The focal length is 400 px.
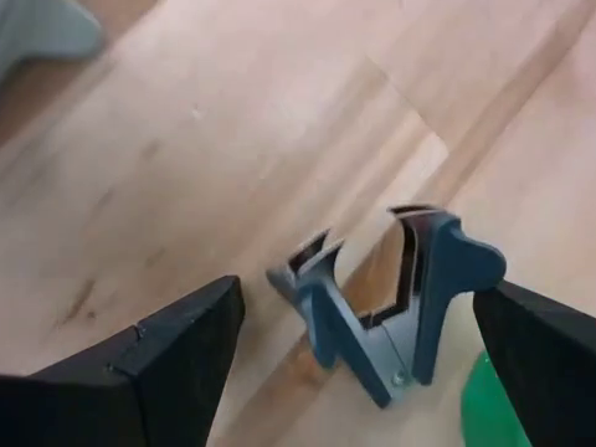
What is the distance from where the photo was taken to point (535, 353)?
2.96 inches

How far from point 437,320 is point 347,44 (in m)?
0.08

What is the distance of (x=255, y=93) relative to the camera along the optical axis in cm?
11.1

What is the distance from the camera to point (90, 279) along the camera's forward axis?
10.2 centimetres

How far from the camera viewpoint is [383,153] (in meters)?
0.12

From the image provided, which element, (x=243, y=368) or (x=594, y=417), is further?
(x=243, y=368)

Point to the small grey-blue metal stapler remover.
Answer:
(385,314)

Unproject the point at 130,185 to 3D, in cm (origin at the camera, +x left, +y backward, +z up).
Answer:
(4.2, -10.4, 1.0)

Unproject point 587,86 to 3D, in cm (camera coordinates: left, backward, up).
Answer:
(-10.5, -13.9, 5.0)

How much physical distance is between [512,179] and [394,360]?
0.07 m

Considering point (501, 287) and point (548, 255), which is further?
point (548, 255)

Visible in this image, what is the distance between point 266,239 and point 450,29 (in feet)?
0.29

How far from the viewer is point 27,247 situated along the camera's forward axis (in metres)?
0.10

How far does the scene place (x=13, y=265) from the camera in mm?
98

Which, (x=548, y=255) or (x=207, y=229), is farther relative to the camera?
(x=548, y=255)

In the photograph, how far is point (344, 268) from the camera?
0.385ft

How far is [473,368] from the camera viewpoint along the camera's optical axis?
0.13 meters

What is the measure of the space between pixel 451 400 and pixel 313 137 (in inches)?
3.75
